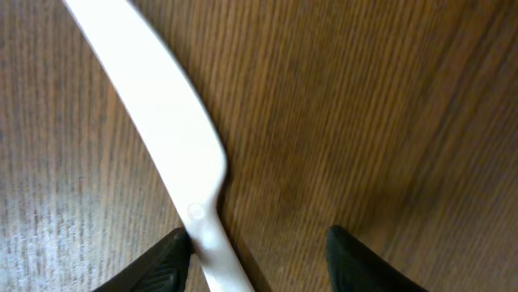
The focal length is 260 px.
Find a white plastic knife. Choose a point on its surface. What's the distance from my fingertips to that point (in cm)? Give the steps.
Where the fingertips would meet: pixel (257, 239), depth ≈ 9.5 cm
White plastic knife: pixel (157, 93), depth ≈ 8.0 cm
Forward = object depth - fingertip depth = 8.0 - 9.5 = -1.5 cm
Right of the fingertips ≈ -3.1 cm
Down from the fingertips ≈ -5.0 cm
Straight-line distance = sqrt(forward^2 + right^2 + down^2) = sqrt((-1.5)^2 + (-3.1)^2 + (-5.0)^2) = 6.1 cm
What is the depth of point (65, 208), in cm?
9.1
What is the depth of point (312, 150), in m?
0.091
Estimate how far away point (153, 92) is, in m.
0.080
